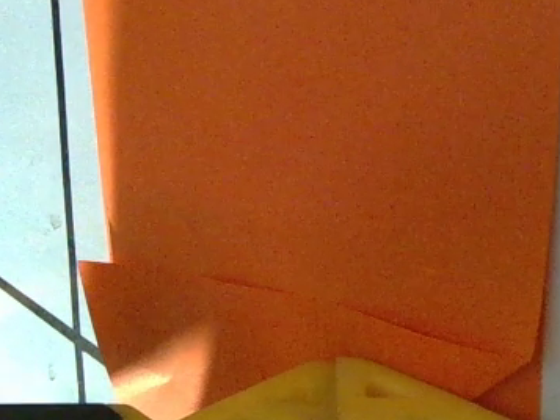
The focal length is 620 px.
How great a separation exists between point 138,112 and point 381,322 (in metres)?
0.065

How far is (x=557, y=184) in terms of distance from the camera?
6.6 cm

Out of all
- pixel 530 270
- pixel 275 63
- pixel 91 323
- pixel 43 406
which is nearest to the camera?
pixel 530 270

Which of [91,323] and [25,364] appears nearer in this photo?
[91,323]

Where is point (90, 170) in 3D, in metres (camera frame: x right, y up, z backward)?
(-0.043, 0.009, -0.145)

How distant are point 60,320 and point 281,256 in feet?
0.314

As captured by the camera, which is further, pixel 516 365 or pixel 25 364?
pixel 25 364

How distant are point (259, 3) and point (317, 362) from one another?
54 millimetres

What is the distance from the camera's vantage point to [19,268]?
0.617 feet

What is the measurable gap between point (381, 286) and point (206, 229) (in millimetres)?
40

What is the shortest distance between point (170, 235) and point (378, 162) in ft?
0.179

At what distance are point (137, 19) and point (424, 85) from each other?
0.065 meters

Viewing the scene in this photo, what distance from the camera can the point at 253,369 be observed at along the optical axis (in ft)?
0.367

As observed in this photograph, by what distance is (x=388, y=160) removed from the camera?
0.268ft

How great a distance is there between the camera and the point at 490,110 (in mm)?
70

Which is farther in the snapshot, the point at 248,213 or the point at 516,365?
the point at 248,213

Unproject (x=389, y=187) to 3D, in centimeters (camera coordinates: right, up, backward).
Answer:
(1.5, 0.3, -8.3)

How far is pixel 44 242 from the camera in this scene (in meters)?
0.171

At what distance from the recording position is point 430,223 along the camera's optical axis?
79mm

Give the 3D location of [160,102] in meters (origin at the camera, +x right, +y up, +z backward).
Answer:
(-0.022, 0.020, -0.117)

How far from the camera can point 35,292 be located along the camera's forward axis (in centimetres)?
18.2

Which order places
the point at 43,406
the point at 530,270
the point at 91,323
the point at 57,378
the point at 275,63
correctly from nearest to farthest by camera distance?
the point at 530,270 → the point at 275,63 → the point at 43,406 → the point at 91,323 → the point at 57,378

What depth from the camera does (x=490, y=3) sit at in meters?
0.067
